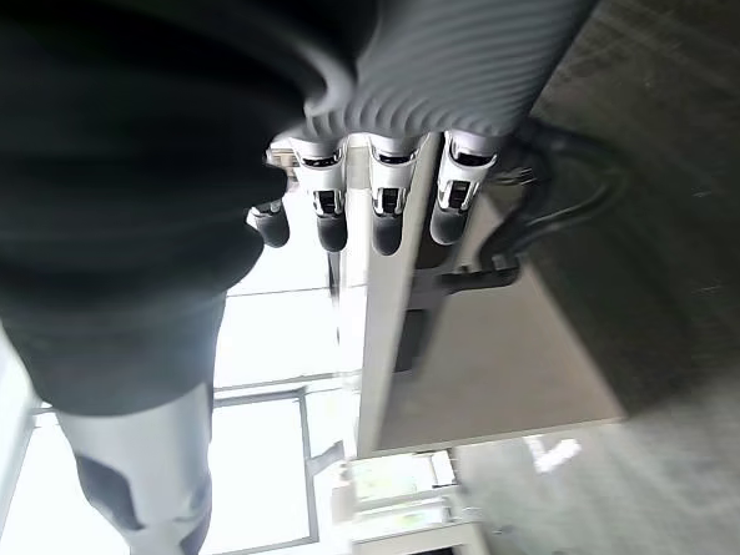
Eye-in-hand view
Is the point at column 563, row 66 more distant from the camera than 220cm? Return a boolean.

False

Find the distance between the point at column 447, row 178 and the camera. Give it in centimetres.

~15.7cm.

Would you say the point at column 632, row 554 is behind the point at column 162, row 160, depth-wise, from the camera's view? Return a boolean.

True

How far into the scene is the point at column 550, row 458, counting from the camera? Give it in centimetres.

~129.6cm.

How far is the point at column 447, row 178 away from the point at column 563, row 66? Give it in centimetres.

~121.1cm.

